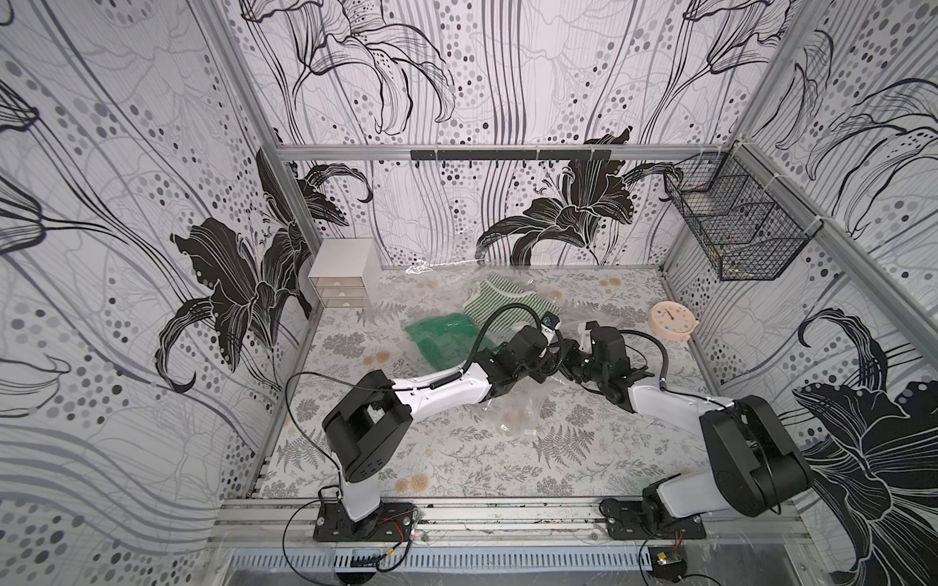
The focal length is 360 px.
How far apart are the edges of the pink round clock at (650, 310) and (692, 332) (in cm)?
12.9
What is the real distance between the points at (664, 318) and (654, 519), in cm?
58.0
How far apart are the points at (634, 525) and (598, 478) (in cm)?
10.7
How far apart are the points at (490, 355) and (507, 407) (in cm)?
31.9
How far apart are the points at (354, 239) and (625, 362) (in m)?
0.896
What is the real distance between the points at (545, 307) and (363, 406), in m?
0.700
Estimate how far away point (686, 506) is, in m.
0.591
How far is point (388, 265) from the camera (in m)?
1.269
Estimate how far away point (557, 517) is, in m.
0.761
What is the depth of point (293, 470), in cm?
82.8
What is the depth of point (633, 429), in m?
0.877
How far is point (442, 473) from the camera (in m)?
0.821
